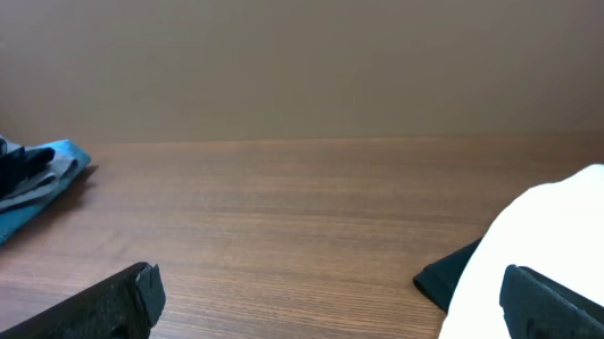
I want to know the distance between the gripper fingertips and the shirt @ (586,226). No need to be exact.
Approximately 0.35 meters
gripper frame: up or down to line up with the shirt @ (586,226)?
Down
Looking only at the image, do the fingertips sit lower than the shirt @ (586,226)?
Yes
